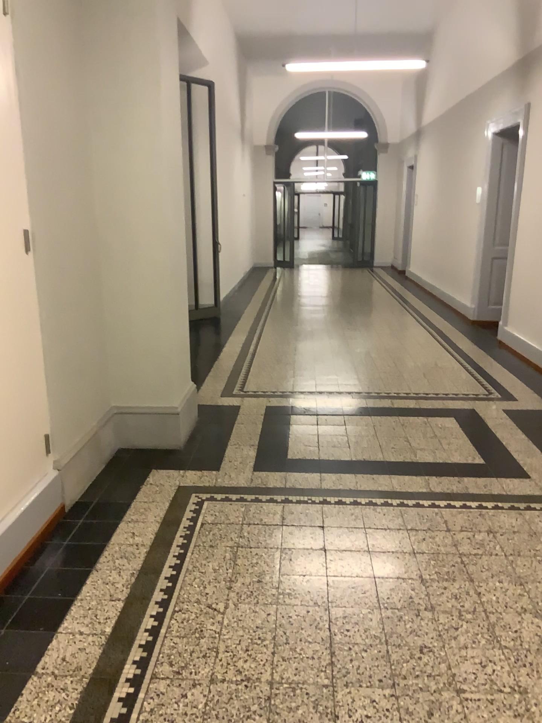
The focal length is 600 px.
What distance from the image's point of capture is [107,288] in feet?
12.1

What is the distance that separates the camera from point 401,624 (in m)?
2.24

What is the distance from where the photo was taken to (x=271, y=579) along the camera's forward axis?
2510 mm

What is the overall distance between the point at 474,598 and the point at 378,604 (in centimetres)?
39

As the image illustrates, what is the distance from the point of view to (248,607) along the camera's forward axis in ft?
7.65

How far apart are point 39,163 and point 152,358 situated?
1.43 metres

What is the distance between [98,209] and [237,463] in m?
1.74

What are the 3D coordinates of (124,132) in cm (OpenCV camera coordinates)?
(-84, -128, 347)

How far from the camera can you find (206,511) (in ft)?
10.1

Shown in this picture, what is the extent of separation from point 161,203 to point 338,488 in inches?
76.6

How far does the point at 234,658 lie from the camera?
6.79 feet

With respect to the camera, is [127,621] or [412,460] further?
[412,460]

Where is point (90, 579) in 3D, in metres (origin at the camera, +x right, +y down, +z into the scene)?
(-0.75, 0.94, 2.50)

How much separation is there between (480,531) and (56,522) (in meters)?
2.06

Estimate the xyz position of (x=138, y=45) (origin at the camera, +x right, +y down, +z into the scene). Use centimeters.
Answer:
(-74, -173, 335)

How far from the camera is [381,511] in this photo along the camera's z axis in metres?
3.08

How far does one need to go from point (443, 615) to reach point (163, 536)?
129cm

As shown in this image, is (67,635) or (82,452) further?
(82,452)

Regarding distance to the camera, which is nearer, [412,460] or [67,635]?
[67,635]

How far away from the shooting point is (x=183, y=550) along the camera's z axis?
2.71 m

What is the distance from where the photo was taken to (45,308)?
2.80 m

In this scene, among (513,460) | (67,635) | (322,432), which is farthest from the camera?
(322,432)

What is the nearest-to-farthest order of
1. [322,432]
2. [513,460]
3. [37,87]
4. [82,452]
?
[37,87], [82,452], [513,460], [322,432]
